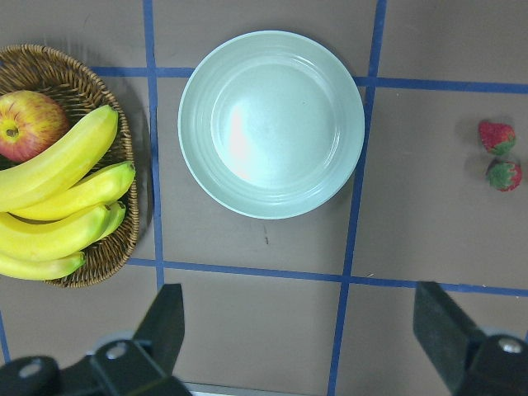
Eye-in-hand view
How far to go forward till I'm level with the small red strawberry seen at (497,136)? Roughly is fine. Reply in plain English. The small red strawberry seen at (497,136) is 10 inches ahead.
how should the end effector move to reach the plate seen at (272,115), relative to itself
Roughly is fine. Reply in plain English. Go 1 inch to the left, 3 inches up and 11 inches forward.
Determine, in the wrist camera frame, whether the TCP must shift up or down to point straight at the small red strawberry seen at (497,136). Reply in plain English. I'd say up.
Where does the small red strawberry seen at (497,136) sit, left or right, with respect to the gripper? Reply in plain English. Right, judging by the image.
